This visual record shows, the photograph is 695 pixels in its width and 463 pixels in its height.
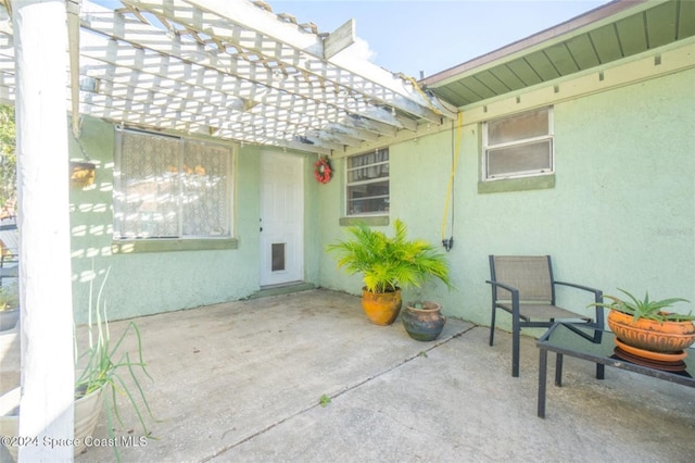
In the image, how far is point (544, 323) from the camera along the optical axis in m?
2.44

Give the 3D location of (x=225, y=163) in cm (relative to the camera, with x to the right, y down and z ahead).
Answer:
(-177, -98, 454)

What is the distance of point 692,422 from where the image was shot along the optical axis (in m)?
1.81

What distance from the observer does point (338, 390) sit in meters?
2.15

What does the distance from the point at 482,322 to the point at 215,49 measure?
362 centimetres

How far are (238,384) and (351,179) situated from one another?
3596 millimetres

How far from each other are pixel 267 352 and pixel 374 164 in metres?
3.09

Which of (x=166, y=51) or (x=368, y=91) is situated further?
(x=368, y=91)

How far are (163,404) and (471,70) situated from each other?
3.48m

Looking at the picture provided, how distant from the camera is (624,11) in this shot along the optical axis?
79.4 inches

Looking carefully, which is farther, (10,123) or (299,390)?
(10,123)

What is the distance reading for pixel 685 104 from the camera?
236 centimetres

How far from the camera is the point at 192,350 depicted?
283 centimetres

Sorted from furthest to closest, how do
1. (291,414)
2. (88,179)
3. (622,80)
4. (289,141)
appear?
(289,141) > (88,179) > (622,80) > (291,414)

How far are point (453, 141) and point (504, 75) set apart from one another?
0.94 meters

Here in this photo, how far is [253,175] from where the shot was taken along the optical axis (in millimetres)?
4707

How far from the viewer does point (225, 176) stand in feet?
14.9

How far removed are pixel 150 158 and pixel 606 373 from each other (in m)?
5.15

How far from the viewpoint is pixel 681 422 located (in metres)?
1.82

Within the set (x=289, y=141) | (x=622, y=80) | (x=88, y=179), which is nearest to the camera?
(x=622, y=80)

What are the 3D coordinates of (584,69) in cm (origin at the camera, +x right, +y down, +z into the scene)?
(208, -142, 275)

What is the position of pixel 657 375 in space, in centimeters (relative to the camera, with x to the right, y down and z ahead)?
(153, 71, 154)
